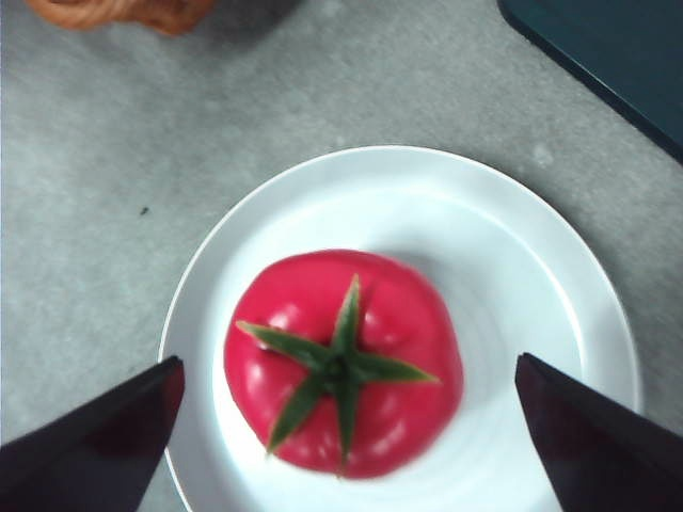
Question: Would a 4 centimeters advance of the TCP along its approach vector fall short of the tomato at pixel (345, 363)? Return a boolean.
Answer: false

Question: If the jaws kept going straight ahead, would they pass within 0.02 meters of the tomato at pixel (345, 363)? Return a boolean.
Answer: true

